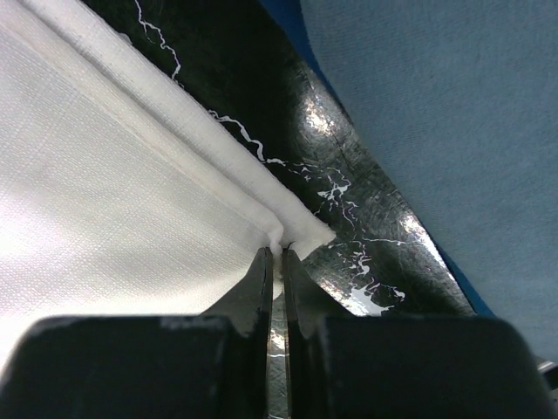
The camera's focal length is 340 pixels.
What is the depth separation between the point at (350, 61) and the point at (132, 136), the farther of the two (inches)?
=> 1.7 inches.
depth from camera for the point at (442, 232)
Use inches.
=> 4.3 inches.
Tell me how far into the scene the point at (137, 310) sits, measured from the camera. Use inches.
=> 6.0 inches.
